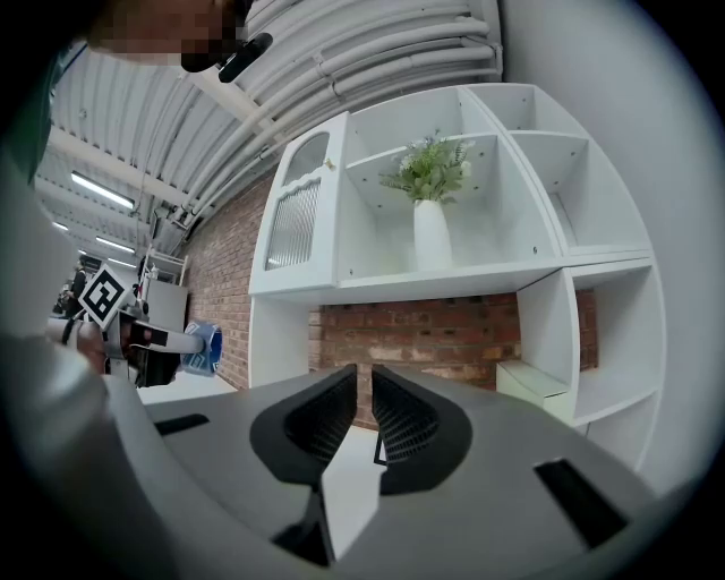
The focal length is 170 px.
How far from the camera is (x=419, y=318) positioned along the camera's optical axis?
55.8 cm

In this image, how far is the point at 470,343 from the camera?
47.4 centimetres

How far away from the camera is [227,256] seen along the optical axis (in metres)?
1.324

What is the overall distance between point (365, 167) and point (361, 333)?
1.808 ft

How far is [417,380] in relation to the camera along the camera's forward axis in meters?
0.084

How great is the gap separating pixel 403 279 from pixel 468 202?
442 mm

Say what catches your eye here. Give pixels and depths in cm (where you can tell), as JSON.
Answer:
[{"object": "plant", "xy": [431, 221], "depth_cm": 34.2}, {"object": "tape", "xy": [202, 363]}]

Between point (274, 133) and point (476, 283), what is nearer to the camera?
point (476, 283)

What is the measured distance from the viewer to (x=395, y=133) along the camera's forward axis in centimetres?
53.8

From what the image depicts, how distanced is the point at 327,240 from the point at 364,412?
625 mm

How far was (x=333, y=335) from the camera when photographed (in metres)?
0.680

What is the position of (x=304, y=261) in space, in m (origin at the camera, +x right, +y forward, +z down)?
(-0.135, 0.373, -0.047)

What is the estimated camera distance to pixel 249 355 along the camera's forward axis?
414 mm

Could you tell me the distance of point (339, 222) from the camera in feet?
1.199

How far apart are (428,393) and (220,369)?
1.649 m

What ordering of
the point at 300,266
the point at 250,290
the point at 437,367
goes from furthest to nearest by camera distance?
the point at 437,367 → the point at 250,290 → the point at 300,266

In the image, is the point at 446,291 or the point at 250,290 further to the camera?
the point at 250,290

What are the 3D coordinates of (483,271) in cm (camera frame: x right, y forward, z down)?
(18.5, 23.4, -1.6)
